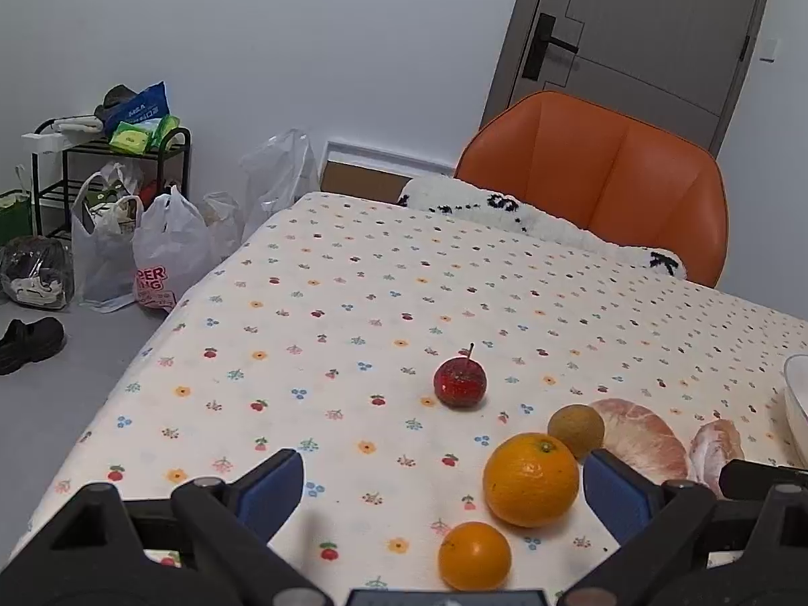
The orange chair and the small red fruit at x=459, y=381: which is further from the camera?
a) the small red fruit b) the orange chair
b
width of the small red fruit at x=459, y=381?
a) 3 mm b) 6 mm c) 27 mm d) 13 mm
c
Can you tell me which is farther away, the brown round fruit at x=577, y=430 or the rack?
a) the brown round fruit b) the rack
b
